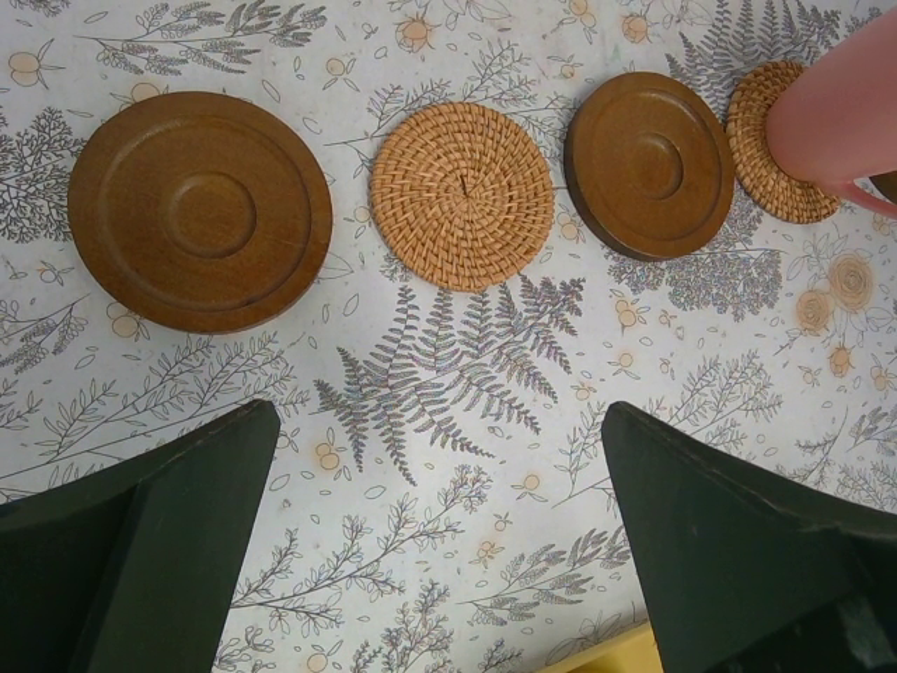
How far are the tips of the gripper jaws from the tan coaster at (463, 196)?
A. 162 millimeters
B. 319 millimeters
A
